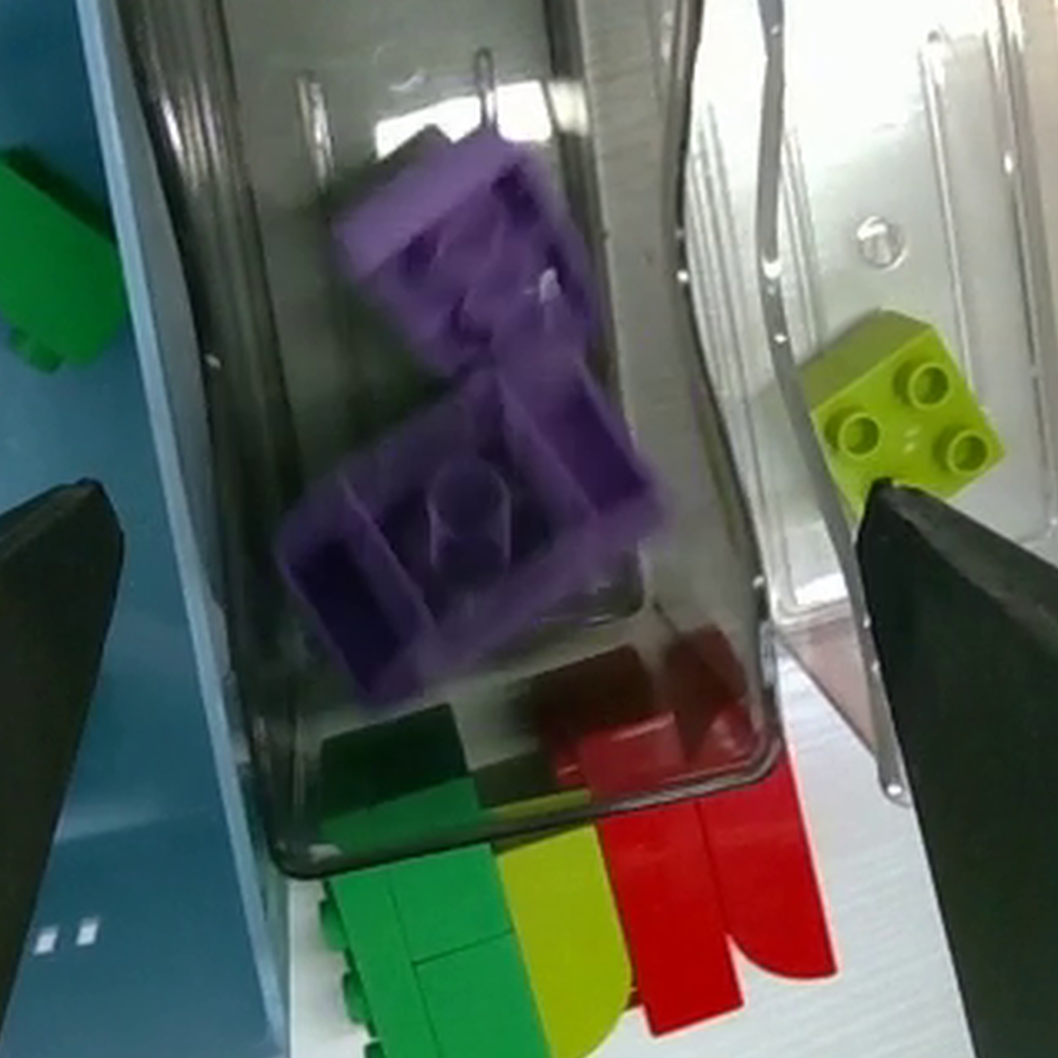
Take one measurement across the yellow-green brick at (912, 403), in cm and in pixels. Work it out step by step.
Real size ≈ 2.9 cm
Edge pixels: (818, 440), (965, 383)
Size in pixels = √((965 - 818)² + (440 - 383)²) = 158 px
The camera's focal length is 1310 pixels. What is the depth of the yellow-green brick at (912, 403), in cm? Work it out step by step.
Distance = focal length · real size / size in pixels = 1310 · 2.9 / 158 = 24.0 cm
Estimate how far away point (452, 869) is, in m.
0.233
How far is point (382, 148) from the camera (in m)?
0.240
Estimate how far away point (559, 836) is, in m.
0.236
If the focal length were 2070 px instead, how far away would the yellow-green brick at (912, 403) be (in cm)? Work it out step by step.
Distance = focal length · real size / size in pixels = 2070 · 2.9 / 158 = 38.0 cm
